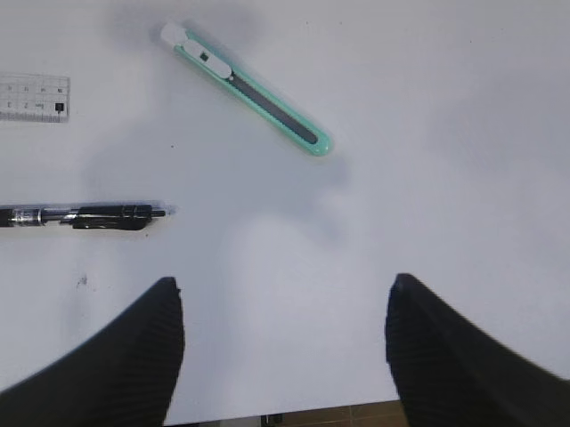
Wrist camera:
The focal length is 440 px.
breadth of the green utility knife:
0.014m
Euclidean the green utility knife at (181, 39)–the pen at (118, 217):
0.117m
